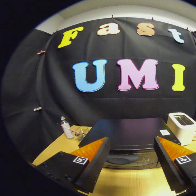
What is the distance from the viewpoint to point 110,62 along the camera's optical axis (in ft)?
2.416

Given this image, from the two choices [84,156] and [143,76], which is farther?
[143,76]

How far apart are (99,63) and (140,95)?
0.486 metres

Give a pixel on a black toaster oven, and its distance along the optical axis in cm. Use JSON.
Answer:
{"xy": [128, 134], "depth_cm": 27.2}

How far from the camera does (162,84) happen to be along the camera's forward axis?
634mm

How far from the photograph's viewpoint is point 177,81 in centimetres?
58.9

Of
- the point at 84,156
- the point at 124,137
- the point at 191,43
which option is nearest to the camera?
the point at 84,156

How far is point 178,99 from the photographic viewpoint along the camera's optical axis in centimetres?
60.2

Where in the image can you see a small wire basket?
[82, 132]

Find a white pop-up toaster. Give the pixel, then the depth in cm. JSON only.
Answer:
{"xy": [181, 127], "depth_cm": 24.9}

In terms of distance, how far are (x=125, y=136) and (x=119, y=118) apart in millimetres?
511

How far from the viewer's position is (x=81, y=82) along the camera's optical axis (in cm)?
81.7

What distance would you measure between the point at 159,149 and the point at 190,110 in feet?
3.273

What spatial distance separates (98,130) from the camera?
1.123 ft

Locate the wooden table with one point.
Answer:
(128,182)

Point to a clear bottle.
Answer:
(66, 127)

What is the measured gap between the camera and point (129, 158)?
0.188m

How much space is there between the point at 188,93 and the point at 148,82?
47.5 centimetres

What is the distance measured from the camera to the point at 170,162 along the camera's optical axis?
0.139ft

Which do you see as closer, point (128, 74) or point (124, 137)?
point (124, 137)

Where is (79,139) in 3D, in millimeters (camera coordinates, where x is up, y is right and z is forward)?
(-298, -146, 541)

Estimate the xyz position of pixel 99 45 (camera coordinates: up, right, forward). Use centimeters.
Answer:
(56.1, -4.2, 73.6)
